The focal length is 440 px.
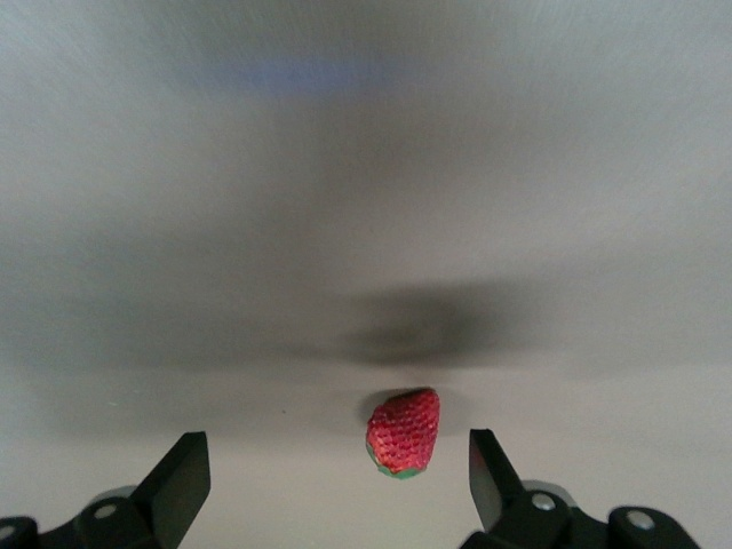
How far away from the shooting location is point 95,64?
0.14 m

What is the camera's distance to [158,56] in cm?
13.3

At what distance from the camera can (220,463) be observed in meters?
0.25

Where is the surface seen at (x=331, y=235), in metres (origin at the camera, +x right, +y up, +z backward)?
(-0.014, 0.015, -0.160)

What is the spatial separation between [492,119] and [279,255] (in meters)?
0.09

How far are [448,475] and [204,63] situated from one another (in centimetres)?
21.6

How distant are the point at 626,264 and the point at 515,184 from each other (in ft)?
0.17

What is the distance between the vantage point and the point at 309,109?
0.447 feet

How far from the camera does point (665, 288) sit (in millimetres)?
158

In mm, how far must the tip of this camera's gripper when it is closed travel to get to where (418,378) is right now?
47

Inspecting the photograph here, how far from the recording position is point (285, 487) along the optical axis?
0.833 ft

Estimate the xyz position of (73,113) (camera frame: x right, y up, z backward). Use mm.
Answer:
(-98, 54, -145)

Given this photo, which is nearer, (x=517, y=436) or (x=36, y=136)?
(x=36, y=136)

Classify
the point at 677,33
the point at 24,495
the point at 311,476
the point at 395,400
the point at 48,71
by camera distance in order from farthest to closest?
the point at 24,495 > the point at 311,476 > the point at 395,400 > the point at 48,71 > the point at 677,33

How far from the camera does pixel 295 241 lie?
0.16 m

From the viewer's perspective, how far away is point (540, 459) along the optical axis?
0.22m

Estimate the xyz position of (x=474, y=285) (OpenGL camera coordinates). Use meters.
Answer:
(0.039, -0.003, -0.165)

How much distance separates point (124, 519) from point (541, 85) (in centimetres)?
15.5

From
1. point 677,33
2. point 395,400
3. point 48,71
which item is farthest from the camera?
point 395,400

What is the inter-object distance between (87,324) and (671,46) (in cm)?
23.8

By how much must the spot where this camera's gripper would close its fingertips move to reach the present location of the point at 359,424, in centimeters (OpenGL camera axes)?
(0.6, -1.3, -5.3)

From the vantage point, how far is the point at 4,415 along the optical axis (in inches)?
9.59

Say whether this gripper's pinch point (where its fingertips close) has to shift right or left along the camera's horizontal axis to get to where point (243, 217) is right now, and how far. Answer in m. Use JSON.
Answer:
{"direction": "left", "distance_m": 0.035}

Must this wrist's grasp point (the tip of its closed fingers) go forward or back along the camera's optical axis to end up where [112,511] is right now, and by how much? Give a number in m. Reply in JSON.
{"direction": "back", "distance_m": 0.061}

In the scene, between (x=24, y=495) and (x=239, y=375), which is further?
(x=24, y=495)

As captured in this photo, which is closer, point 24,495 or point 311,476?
point 311,476

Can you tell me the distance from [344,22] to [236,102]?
1.63 inches
